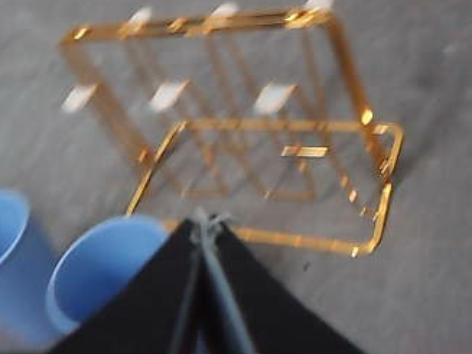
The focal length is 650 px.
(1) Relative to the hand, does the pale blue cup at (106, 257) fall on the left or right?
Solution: left
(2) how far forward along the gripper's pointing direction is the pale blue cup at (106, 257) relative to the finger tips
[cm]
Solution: 26.0
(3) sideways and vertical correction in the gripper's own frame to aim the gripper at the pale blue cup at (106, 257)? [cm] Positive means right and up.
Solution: -6.9, -18.3
